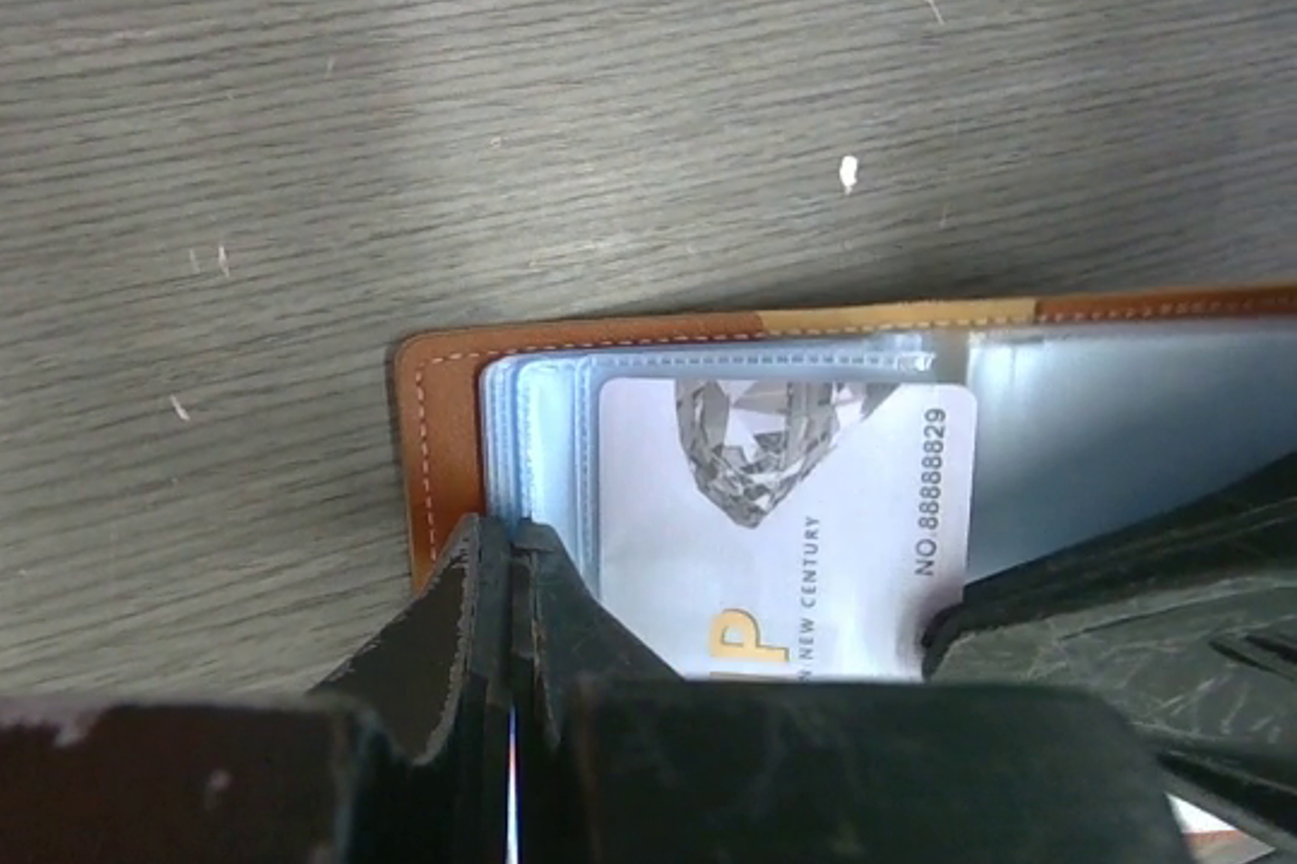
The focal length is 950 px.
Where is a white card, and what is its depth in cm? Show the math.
Location: (780, 521)
Edges: (600, 528), (966, 528)
Apparent span = 966 − 600 = 366 px
Actual span ≈ 5.5 cm
Depth = focal length × actual span ÷ apparent span = 950 × 5.5 ÷ 366 = 14.3 cm
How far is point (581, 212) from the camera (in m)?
0.147
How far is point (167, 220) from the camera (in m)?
0.130
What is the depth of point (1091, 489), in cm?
13.9
